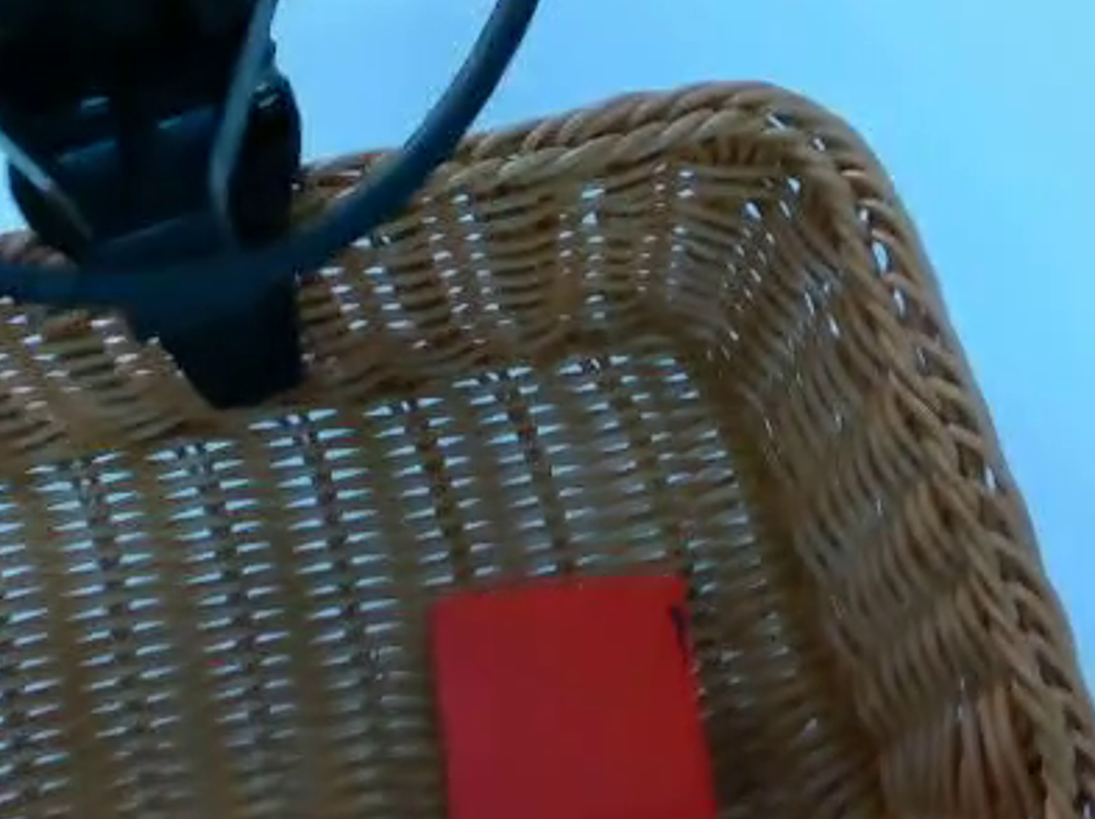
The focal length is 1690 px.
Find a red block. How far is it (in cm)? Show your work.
Pixel: (575, 745)
Edges: (440, 732), (698, 701)
Size in pixels = √((698 − 440)² + (732 − 701)²) = 260 px
Actual size ≈ 6.5 cm
Distance = focal length × actual size ÷ size in pixels = 1690 × 6.5 ÷ 260 = 42.2 cm
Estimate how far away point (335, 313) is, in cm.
45.8
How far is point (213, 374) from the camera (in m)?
0.364
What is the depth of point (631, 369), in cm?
51.0
